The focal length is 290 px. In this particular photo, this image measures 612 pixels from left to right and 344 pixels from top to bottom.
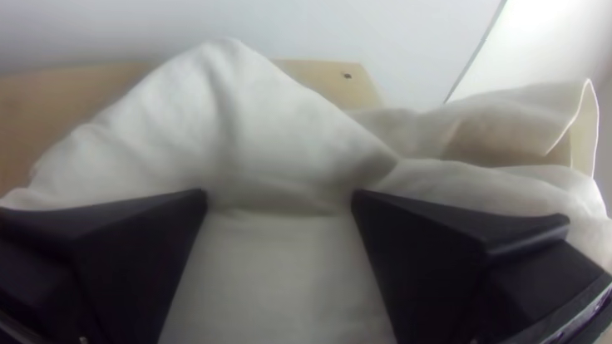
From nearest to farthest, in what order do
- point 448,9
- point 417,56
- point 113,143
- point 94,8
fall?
point 113,143 → point 94,8 → point 448,9 → point 417,56

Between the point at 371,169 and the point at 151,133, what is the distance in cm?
9.6

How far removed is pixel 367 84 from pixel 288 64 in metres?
0.063

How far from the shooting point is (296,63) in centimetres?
20.5

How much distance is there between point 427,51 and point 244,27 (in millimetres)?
283

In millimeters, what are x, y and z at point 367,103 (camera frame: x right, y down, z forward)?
(45, -48, 196)

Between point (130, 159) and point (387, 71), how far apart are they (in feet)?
1.321

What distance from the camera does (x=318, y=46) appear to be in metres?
0.347

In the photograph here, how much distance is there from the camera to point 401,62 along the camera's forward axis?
40.3 cm

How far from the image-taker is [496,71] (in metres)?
0.464

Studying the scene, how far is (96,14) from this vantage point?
225 millimetres

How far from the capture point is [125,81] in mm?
161

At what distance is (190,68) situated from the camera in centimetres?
11.8

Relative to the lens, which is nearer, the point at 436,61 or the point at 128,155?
the point at 128,155

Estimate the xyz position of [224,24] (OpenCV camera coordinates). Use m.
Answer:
(-0.094, -0.170, 0.291)

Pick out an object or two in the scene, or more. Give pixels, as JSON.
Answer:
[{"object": "t-shirt", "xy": [272, 134]}]

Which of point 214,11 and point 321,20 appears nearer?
point 214,11

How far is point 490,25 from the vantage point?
359 mm
